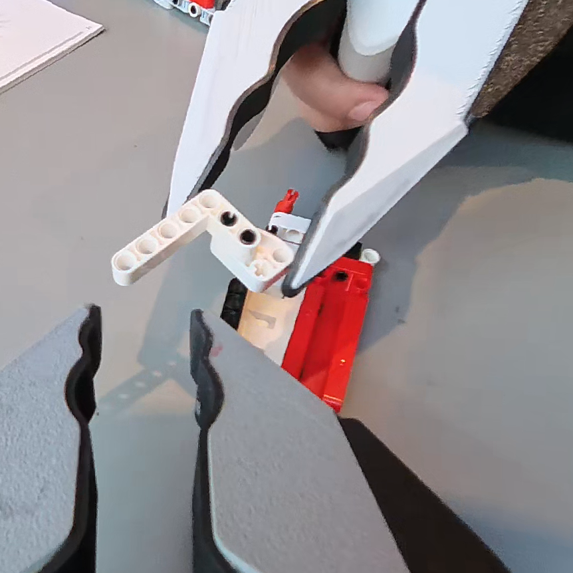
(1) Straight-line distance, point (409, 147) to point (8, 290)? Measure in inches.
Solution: approximately 6.0 in
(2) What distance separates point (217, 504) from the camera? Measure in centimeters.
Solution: approximately 7.4 cm
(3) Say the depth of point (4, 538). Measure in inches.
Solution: approximately 2.4 in
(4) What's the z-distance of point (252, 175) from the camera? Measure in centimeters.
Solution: approximately 28.0 cm
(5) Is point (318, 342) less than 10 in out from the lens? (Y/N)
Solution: Y
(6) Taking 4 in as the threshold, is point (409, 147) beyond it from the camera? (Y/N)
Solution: Y
